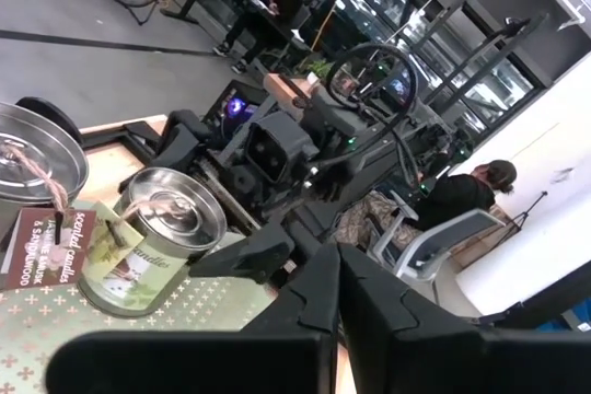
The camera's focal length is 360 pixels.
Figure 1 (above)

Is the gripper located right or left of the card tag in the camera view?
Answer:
right
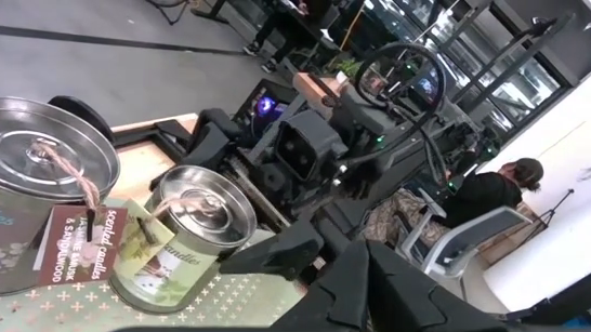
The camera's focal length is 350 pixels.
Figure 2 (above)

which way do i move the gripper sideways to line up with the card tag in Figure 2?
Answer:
left
